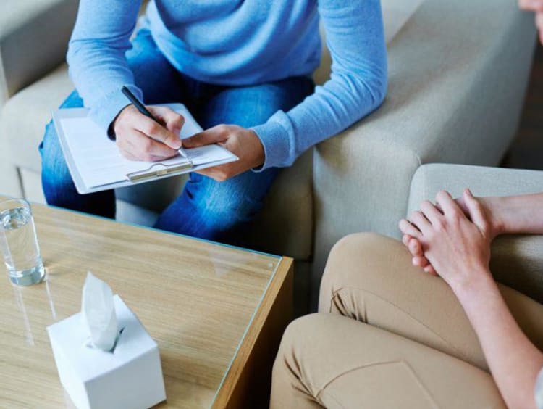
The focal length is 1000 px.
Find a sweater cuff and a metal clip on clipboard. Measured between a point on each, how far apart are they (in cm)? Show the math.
Sweater cuff: pixel (273, 143), depth: about 149.5 cm
Metal clip on clipboard: pixel (158, 171), depth: about 138.4 cm
Offset in the image plane: about 16.5 cm
Depth offset = 149.5 - 138.4 = 11.1 cm
Total distance = sqrt(offset in the image plane^2 + depth offset^2) = sqrt(16.5^2 + 11.1^2) = 19.9 cm
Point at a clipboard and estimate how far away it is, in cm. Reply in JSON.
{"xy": [109, 162], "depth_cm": 141.8}
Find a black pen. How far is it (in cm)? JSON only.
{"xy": [145, 112], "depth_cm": 145.3}
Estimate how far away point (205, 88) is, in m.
1.702
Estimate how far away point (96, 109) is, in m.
1.499
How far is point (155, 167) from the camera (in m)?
1.399
